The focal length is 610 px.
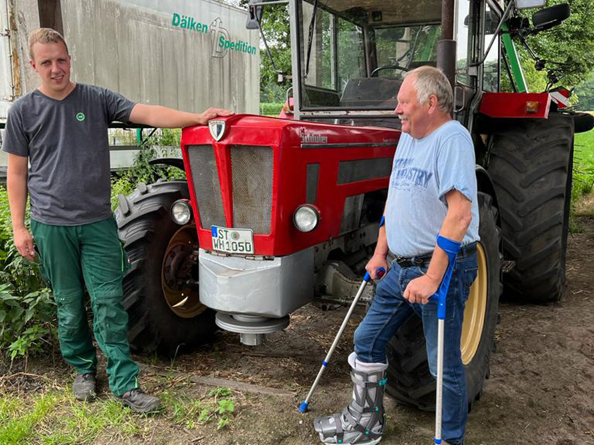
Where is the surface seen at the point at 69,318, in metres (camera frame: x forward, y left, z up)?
(3.14, 1.18, -0.50)

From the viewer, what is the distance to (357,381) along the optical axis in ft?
8.95

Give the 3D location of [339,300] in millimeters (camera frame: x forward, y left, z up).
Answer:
(3211, -227, -412)

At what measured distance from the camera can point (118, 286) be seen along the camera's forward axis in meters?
3.15

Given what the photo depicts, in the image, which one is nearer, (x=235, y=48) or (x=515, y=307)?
(x=515, y=307)

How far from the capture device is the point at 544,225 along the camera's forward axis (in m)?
4.47

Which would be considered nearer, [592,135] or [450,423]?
[450,423]

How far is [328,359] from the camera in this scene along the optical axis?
9.57ft

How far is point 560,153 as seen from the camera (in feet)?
14.8

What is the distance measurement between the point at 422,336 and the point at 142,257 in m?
1.62

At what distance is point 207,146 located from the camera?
296cm

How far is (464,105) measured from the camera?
380 cm

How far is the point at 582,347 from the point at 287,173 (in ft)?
8.14

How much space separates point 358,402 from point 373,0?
2650 mm

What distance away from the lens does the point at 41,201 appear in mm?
2973

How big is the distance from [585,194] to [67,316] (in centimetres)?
886

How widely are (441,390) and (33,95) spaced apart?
91.2 inches

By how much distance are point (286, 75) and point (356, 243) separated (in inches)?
53.8

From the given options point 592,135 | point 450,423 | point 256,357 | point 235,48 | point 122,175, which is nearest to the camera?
point 450,423

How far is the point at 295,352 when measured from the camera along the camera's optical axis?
13.0 feet

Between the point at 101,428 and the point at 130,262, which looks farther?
the point at 130,262

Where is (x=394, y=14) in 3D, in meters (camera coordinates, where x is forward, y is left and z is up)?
(4.04, -0.65, 1.39)

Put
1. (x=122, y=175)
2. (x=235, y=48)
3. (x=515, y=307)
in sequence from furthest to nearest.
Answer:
(x=235, y=48), (x=122, y=175), (x=515, y=307)
